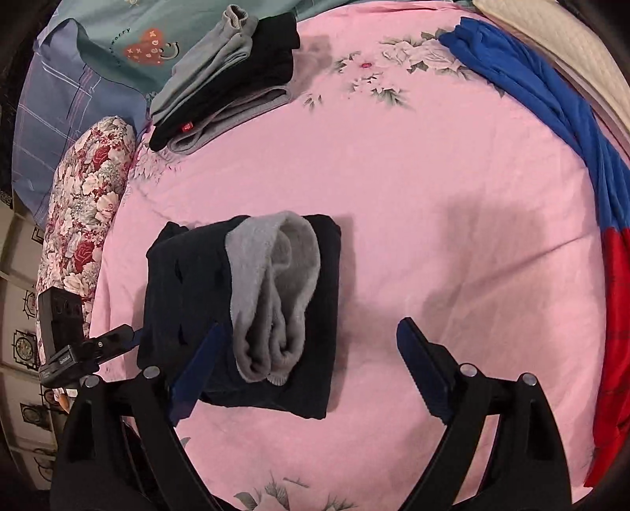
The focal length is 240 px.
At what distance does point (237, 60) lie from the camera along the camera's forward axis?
21.9 cm

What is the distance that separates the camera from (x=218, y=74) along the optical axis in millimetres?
233

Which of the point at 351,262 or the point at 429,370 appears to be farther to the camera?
the point at 351,262

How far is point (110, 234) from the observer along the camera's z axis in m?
0.47

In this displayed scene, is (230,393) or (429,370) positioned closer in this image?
(429,370)

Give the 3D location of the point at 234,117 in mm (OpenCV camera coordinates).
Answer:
(-123, -221, 325)

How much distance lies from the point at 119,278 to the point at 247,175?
350mm

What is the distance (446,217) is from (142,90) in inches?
31.70

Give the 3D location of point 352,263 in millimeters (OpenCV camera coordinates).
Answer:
(32, 5, 190)

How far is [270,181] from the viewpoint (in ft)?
0.87

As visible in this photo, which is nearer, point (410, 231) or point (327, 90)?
point (410, 231)

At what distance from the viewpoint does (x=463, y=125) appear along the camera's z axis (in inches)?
7.29

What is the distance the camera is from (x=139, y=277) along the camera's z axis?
0.33 m

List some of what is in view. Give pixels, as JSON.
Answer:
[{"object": "pants", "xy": [188, 283]}, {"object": "floral pillow", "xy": [86, 204]}]

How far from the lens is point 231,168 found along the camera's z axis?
30.6cm

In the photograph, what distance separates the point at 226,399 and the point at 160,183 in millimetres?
429

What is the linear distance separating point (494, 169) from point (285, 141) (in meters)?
0.24

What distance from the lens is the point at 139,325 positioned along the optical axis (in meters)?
0.29
